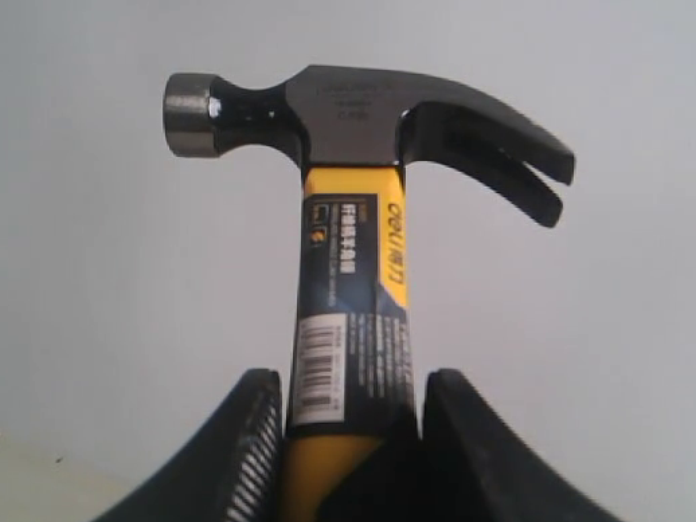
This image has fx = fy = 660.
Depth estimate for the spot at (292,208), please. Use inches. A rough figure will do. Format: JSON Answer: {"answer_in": 24}
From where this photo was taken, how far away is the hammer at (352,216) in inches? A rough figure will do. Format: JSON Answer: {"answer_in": 5}
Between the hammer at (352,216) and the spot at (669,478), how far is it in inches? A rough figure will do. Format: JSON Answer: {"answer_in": 19}
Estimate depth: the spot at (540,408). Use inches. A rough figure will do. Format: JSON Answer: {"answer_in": 22}
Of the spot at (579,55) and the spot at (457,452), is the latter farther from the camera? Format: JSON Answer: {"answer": false}
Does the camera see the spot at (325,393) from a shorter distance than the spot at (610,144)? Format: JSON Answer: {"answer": true}
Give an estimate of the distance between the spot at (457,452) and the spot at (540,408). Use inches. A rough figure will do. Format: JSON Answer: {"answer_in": 20}
